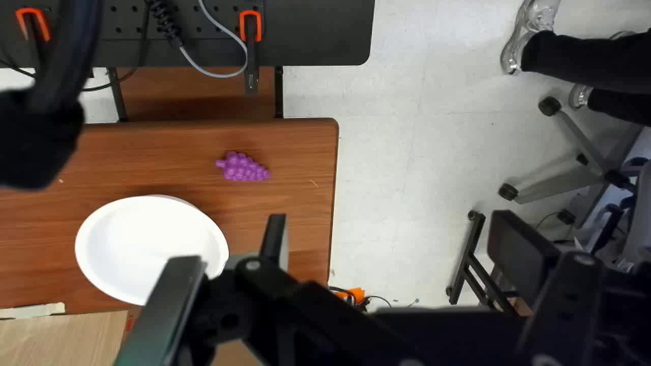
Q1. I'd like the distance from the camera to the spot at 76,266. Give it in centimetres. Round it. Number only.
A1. 62

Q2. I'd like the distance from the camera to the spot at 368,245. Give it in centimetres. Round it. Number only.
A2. 172

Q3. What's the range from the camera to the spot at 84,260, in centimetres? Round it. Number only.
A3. 53

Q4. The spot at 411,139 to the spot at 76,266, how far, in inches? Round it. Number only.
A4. 46

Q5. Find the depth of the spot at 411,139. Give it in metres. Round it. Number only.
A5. 1.45

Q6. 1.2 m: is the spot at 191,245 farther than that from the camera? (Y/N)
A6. N.

